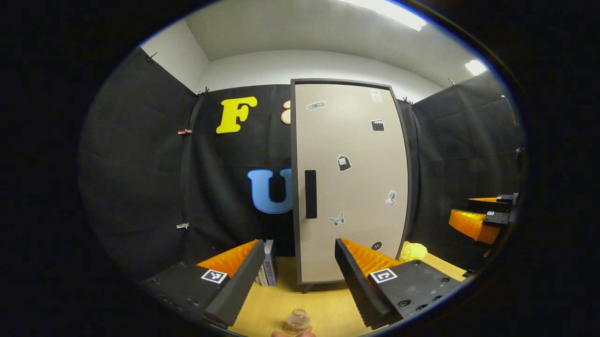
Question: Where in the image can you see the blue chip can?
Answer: I can't answer that: there isn't a blue chip can in the photo.

